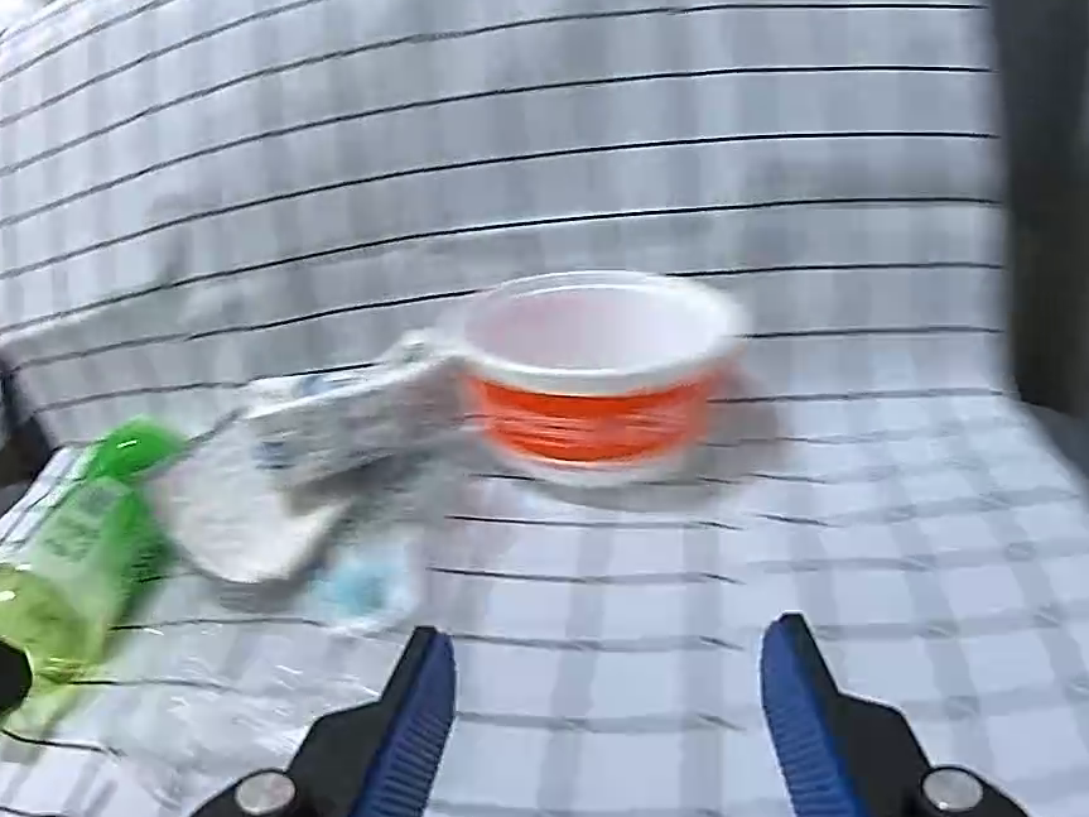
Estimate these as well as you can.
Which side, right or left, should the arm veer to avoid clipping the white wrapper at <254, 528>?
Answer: Right.
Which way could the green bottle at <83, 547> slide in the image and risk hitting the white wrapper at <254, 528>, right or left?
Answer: Right.
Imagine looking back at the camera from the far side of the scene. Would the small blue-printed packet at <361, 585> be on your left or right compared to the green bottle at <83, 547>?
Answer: Left.
